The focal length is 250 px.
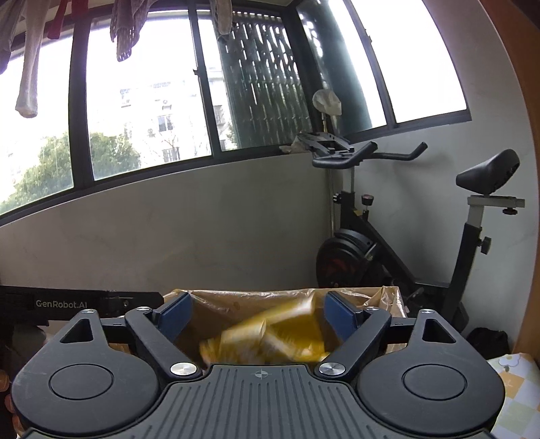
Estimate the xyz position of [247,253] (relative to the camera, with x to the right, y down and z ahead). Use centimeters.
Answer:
(-5.3, 9.1, 129.1)

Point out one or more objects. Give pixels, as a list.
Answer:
- yellow snack packet (267, 338)

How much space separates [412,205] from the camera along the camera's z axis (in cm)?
101.1

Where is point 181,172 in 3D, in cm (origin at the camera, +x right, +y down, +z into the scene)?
(-36.0, -29.8, 111.8)

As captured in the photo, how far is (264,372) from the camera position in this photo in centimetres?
5.7

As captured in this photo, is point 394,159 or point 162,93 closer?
point 394,159

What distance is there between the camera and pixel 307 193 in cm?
141.6

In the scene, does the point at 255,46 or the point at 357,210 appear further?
the point at 255,46

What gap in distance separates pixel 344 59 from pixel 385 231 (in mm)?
1123

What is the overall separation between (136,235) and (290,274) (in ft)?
2.767

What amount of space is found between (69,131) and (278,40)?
1610mm

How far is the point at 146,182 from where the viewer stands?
3.457 ft

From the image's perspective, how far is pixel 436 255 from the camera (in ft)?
3.073

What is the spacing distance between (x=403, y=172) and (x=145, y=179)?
1.198 metres

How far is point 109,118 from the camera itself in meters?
1.071

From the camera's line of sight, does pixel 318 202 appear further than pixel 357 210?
Yes

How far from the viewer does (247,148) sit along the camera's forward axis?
139.0cm

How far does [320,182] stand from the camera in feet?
4.748
